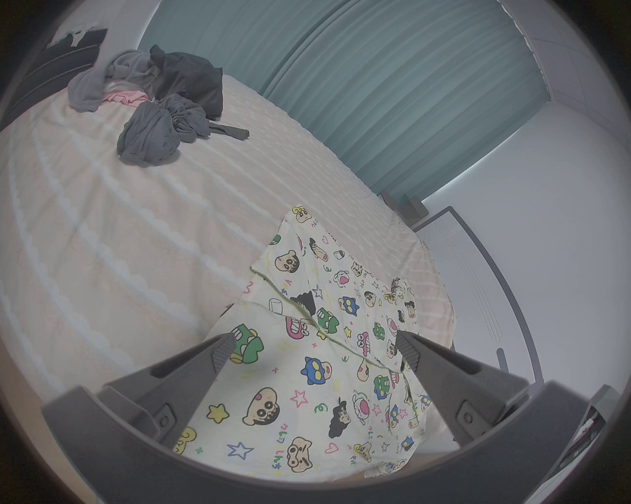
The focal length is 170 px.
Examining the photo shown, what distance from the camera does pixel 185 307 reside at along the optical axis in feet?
0.524

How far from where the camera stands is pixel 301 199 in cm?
45.4

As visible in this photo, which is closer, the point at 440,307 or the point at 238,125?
the point at 238,125

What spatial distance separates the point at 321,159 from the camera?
80.9 centimetres

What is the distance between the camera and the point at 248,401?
145 millimetres

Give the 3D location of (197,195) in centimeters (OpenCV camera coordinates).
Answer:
(-19.4, -9.5, 24.0)

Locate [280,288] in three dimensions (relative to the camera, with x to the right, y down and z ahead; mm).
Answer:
(-53, 55, 253)

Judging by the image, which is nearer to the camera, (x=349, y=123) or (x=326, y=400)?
(x=326, y=400)

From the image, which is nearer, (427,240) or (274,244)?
(274,244)

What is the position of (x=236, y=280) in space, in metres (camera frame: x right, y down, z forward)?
(-0.109, 0.039, 0.223)

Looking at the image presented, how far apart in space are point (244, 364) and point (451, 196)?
1.903m

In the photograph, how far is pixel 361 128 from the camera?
1.171 m

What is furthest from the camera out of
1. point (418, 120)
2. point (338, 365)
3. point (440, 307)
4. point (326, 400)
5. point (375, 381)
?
point (418, 120)

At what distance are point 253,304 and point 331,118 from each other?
1482 mm

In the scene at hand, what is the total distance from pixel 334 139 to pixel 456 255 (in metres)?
1.328

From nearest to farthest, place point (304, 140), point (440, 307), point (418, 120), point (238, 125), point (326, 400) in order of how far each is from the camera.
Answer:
1. point (326, 400)
2. point (238, 125)
3. point (440, 307)
4. point (304, 140)
5. point (418, 120)

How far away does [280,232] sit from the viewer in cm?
32.4

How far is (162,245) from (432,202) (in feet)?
6.356

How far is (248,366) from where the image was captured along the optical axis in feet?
0.549

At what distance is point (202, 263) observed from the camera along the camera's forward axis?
7.87 inches

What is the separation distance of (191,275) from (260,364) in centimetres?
13.8

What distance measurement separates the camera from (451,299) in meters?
0.889
